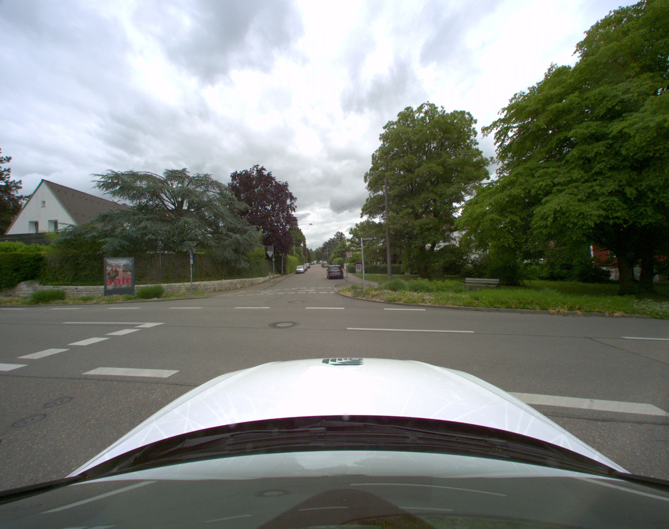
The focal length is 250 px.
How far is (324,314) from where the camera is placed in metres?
8.21

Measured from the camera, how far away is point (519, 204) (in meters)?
12.7

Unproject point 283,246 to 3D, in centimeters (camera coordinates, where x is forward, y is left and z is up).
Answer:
(3870, 856, 255)

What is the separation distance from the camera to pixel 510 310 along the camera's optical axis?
28.6 feet

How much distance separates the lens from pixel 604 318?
7725mm

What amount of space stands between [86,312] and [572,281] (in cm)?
3456

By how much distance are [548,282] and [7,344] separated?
31.6 meters

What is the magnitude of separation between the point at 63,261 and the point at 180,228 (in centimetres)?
789

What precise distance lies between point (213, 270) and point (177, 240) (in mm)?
3622

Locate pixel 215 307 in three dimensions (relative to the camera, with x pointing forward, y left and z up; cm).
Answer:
(1072, 531, -186)

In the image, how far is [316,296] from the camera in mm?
13617

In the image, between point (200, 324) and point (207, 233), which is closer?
point (200, 324)

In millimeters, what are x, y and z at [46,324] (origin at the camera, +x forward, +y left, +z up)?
(7832, 9148, -1885)

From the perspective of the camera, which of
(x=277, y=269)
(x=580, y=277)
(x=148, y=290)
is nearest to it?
(x=148, y=290)

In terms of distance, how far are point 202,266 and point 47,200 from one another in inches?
830

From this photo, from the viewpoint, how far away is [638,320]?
739 centimetres

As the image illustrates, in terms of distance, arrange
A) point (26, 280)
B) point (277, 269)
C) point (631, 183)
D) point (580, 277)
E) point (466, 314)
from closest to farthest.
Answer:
point (466, 314) → point (631, 183) → point (26, 280) → point (580, 277) → point (277, 269)

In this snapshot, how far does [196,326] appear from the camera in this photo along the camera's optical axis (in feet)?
22.7

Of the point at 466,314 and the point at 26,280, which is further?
the point at 26,280

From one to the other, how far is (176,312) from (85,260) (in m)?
14.6

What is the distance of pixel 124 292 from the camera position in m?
15.2

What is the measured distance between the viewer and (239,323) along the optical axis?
7256 millimetres

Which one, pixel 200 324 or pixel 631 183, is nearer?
pixel 200 324
